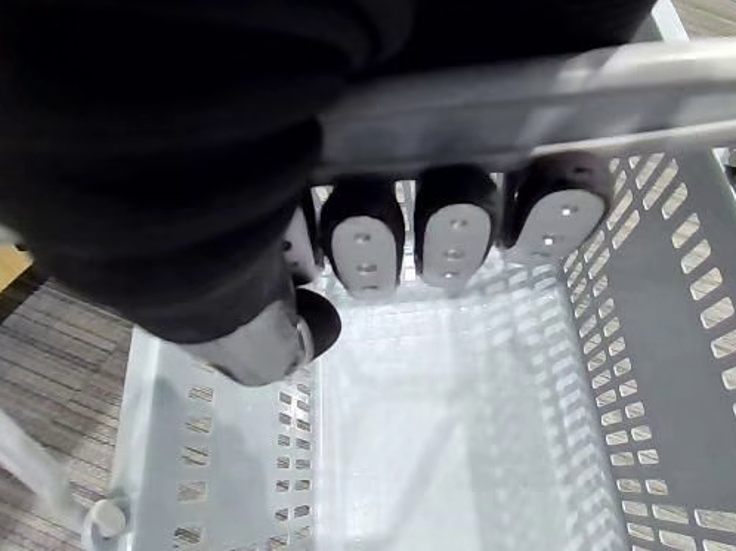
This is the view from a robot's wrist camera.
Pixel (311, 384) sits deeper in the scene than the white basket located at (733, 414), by 164 millimeters.
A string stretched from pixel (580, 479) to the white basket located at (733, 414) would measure 160 millimeters.
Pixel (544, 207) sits 81 millimeters from the camera.
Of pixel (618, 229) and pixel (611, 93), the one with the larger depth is pixel (618, 229).
